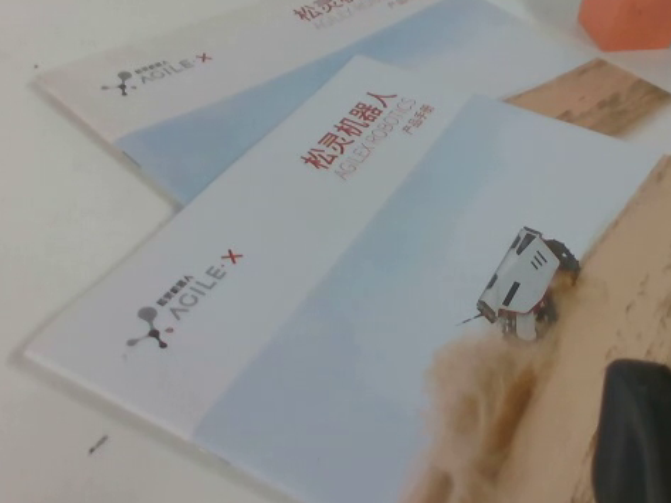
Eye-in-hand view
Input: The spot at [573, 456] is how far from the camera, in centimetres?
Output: The spot at [573, 456] sits about 24.2 cm away.
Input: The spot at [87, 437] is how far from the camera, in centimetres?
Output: The spot at [87, 437] sits about 25.3 cm away.
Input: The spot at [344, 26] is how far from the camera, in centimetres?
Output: The spot at [344, 26] sits about 41.5 cm away.
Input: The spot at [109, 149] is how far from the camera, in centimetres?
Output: The spot at [109, 149] sits about 33.7 cm away.
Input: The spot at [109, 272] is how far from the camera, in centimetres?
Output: The spot at [109, 272] sits about 29.1 cm away.
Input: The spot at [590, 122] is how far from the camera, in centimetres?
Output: The spot at [590, 122] sits about 36.0 cm away.
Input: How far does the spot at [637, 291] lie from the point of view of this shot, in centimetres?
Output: Roughly 28.5 cm from the viewpoint.
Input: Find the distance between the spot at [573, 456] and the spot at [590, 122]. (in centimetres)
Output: They're about 16.7 cm apart.
